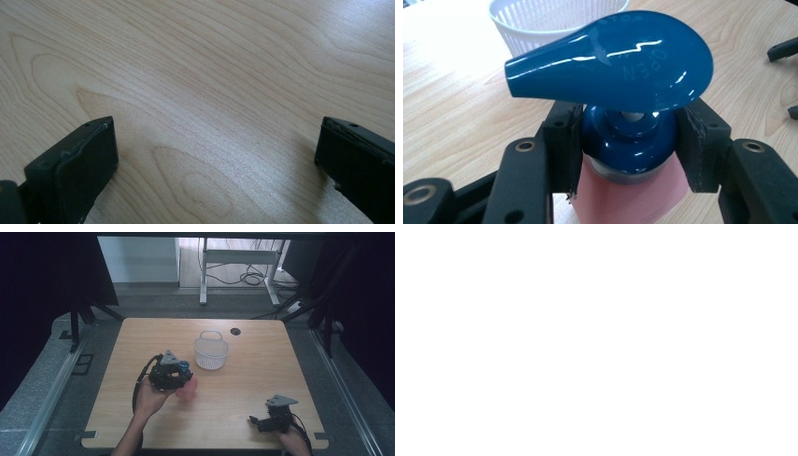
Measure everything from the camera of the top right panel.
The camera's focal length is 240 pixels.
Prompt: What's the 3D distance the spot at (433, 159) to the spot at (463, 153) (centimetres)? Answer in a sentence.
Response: They're about 2.8 cm apart.

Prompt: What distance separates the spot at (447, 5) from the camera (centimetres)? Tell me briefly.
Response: Approximately 38.0 cm.

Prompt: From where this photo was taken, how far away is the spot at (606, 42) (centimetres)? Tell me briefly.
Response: Roughly 6.7 cm.

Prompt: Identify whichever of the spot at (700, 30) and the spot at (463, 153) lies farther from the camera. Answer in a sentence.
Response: The spot at (700, 30), it's more distant.

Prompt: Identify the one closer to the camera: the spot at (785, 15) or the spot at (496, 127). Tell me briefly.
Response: The spot at (496, 127), I think.

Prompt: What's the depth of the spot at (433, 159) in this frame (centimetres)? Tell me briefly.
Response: 24.8 cm or so.

